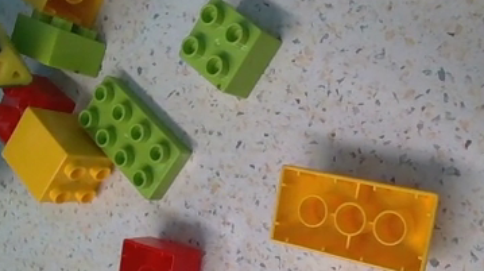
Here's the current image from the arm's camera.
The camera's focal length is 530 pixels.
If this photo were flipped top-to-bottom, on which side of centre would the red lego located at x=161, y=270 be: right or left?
left

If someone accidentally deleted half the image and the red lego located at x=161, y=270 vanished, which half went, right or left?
left

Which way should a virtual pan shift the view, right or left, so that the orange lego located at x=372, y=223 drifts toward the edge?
left

